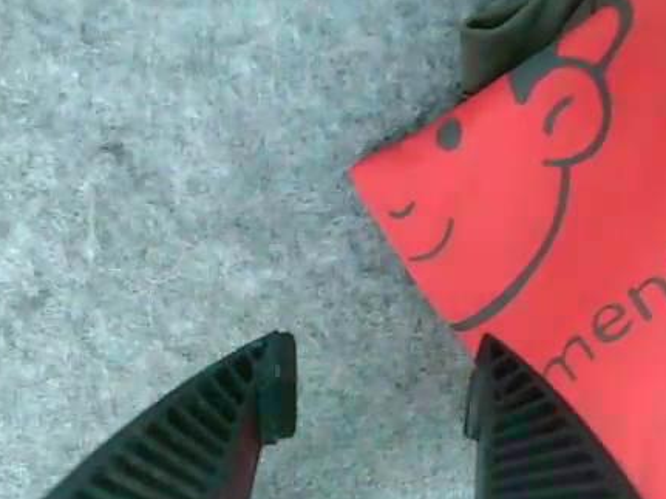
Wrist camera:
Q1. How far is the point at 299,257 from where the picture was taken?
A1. That's 22.7 centimeters.

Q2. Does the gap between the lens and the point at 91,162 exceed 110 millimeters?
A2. yes

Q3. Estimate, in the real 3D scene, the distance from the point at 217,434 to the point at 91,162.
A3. Roughly 13.4 centimeters in a straight line.

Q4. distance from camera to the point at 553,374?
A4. Looks like 20.1 centimeters.

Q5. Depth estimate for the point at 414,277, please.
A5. 20.4 centimeters or so.

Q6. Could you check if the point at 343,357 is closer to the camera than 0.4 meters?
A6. yes

